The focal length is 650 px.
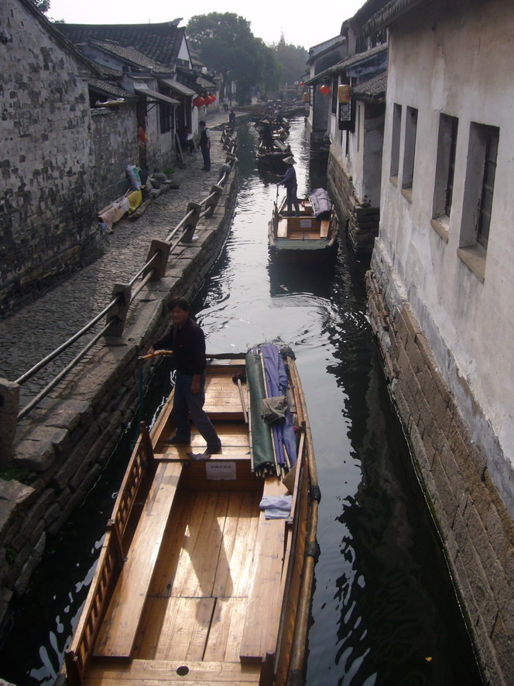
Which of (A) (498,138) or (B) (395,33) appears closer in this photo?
(A) (498,138)

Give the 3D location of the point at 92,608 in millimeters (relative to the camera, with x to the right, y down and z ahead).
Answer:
(-1206, 1944, 4741)

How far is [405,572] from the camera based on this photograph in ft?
21.5

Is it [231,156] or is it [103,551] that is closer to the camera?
[103,551]

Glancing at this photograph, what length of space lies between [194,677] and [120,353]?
5396 millimetres

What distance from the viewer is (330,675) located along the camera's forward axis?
5.49 meters

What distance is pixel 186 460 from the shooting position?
22.4 ft

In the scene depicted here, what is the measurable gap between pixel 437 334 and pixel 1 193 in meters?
7.32

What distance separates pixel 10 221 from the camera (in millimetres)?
10842

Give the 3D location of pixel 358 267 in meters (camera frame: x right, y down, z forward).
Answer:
(2.57, -1.92, 16.48)

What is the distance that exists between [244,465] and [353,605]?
173 centimetres

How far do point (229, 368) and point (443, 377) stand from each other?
3.22 metres

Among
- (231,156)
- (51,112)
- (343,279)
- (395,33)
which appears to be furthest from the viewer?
(231,156)

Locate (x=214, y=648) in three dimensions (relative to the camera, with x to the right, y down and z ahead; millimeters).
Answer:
(-327, 2368, 5005)

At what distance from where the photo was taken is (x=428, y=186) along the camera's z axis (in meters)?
7.89

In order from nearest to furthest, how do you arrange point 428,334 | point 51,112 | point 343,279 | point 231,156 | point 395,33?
1. point 428,334
2. point 395,33
3. point 51,112
4. point 343,279
5. point 231,156

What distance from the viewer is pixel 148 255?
43.7ft

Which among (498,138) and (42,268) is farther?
(42,268)

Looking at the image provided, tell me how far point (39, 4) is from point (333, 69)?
72.0ft

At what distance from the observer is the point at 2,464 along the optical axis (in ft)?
21.1

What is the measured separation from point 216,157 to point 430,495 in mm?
26599

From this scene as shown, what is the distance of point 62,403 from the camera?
7766mm

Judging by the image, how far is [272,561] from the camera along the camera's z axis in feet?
18.0
